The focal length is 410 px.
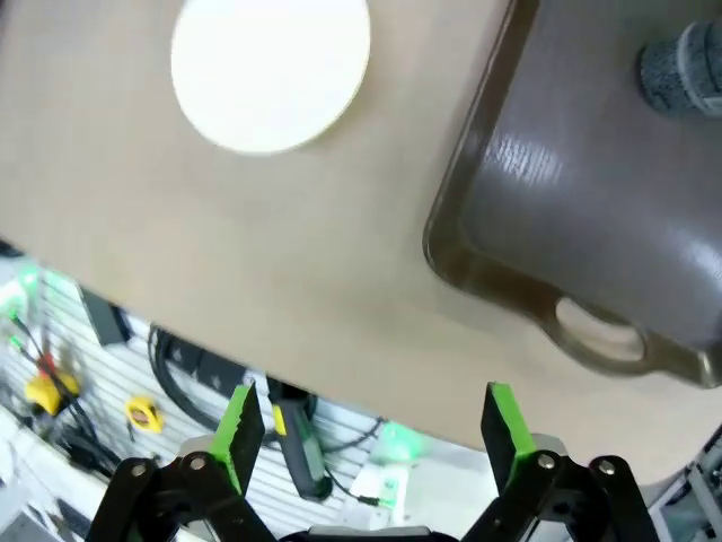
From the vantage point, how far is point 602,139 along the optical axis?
21.4 cm

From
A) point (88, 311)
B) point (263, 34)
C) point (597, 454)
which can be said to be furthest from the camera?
point (88, 311)

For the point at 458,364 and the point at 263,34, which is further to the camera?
the point at 458,364

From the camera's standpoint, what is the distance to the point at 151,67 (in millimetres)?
242

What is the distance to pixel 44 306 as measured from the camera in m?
0.536

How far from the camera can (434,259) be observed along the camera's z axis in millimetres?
235

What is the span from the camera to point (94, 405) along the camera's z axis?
0.603 meters

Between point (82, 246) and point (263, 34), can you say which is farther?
point (82, 246)

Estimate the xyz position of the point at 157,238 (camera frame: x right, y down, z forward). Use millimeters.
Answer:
(-164, -32, 291)

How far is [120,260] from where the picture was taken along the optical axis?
30.4 cm

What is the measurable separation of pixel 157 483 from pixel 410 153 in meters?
0.218

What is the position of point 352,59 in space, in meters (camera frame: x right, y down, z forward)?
(-0.007, -0.109, 0.182)

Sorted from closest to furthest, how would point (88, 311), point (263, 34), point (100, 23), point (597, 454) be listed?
point (263, 34), point (100, 23), point (597, 454), point (88, 311)

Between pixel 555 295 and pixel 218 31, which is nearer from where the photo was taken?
pixel 218 31

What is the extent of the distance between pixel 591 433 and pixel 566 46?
296 millimetres

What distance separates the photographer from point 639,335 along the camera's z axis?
0.254 m

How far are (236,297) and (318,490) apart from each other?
347 millimetres

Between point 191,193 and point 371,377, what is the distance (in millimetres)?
191

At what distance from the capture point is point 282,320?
29.9 centimetres

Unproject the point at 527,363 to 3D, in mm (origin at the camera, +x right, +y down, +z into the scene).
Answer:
(118, 61, 281)

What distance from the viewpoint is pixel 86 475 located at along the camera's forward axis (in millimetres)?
634

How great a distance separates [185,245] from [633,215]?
318 millimetres
